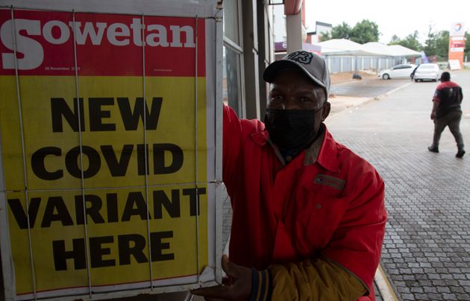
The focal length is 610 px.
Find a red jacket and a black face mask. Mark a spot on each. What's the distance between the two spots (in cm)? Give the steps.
Red jacket: pixel (301, 202), depth ≈ 165.8 cm
Black face mask: pixel (291, 127), depth ≈ 176.7 cm
Gap in the image plane ≈ 20.9 cm
Depth gap = 176.7 - 165.8 = 10.9 cm
Straight-line distance = sqrt(gap in the image plane^2 + depth gap^2) = sqrt(20.9^2 + 10.9^2) = 23.6 cm
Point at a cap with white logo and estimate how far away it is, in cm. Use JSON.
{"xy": [301, 65], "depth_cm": 171.6}
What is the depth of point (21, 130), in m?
1.283
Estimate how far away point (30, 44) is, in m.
1.276
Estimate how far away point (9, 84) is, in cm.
127.6
